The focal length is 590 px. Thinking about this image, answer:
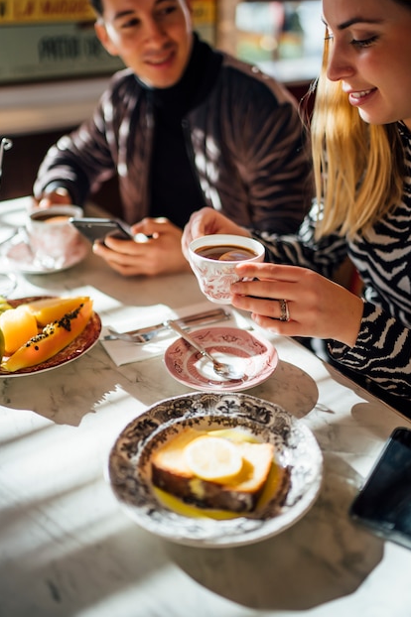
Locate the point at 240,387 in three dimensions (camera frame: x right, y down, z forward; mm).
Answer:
(63, 141, 1060)

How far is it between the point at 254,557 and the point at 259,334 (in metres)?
0.55

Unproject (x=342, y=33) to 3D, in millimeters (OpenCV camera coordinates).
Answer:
(260, -524, 1130)

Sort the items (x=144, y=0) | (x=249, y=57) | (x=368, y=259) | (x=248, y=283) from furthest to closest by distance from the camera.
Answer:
(x=249, y=57), (x=144, y=0), (x=368, y=259), (x=248, y=283)

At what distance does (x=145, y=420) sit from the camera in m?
0.94

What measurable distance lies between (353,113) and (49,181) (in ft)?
3.64

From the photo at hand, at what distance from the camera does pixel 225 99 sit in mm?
1990

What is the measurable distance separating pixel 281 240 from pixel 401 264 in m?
0.33

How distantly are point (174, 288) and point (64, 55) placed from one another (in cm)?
211

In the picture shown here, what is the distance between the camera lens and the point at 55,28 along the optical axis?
2.97 metres

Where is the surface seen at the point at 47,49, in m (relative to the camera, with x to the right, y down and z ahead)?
(-0.80, -1.31, 3.00)

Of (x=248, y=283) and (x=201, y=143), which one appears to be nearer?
(x=248, y=283)

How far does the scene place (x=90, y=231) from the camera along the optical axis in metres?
1.58

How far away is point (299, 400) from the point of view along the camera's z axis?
1.07m

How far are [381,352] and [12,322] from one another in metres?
0.72

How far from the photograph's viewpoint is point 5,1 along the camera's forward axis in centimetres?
278

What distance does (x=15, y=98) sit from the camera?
3.02 meters

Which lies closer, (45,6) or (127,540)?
(127,540)

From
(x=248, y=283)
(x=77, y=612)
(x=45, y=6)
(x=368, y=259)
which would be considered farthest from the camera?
(x=45, y=6)

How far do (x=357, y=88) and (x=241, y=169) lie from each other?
848mm

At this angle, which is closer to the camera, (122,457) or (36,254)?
(122,457)

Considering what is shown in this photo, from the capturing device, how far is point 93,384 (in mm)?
1123

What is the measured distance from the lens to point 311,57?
387 cm
